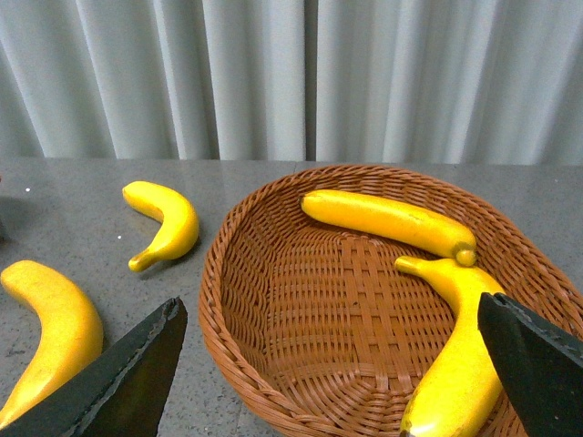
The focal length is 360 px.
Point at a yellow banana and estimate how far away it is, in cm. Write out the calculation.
Location: (414, 225)
Edge pixels: (306, 194), (475, 246)
Size in pixels = √((475 − 306)² + (246 − 194)²) = 177 px
True size ≈ 17.3 cm
Distance = focal length × true size / size in pixels = 360 × 17.3 / 177 = 35.2 cm
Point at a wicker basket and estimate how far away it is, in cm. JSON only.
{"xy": [324, 337], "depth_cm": 27.4}
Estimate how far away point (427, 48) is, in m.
0.550
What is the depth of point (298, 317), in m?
0.292
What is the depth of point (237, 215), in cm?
33.1
